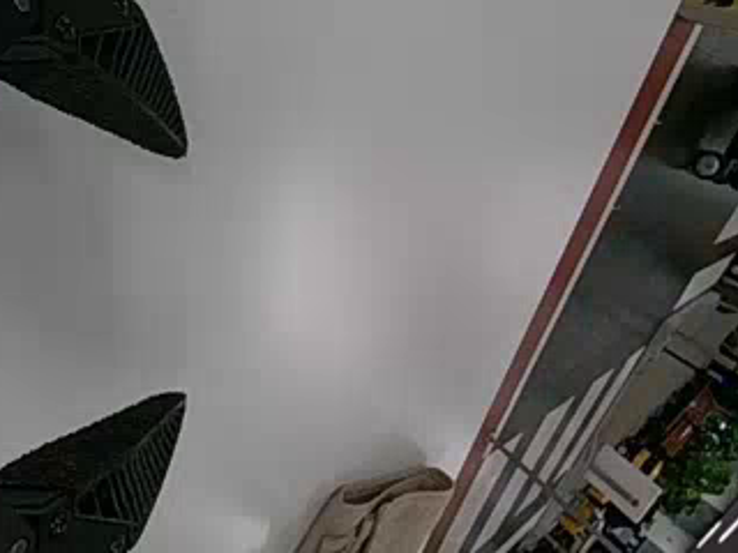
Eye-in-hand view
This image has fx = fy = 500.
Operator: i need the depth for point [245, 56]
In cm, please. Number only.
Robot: 21.7
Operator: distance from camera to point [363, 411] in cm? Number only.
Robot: 45.4
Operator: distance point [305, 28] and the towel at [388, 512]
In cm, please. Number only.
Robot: 47.5
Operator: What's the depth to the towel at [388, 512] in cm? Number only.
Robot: 52.8
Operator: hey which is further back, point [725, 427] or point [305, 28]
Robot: point [725, 427]
